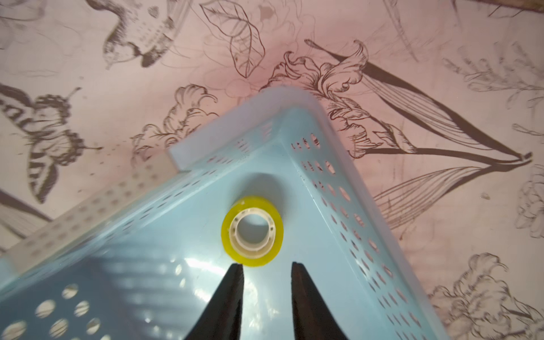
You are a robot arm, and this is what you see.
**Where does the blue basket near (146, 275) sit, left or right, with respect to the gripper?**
Left.

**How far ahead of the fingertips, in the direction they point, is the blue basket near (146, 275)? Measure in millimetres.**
45 mm.

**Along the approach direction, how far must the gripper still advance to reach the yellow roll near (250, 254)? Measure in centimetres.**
4.3 cm.

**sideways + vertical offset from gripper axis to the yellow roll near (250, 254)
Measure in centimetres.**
1.4 cm left / 3.6 cm down.

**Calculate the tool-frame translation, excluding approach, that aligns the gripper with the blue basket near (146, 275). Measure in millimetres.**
105 mm left / 63 mm down.

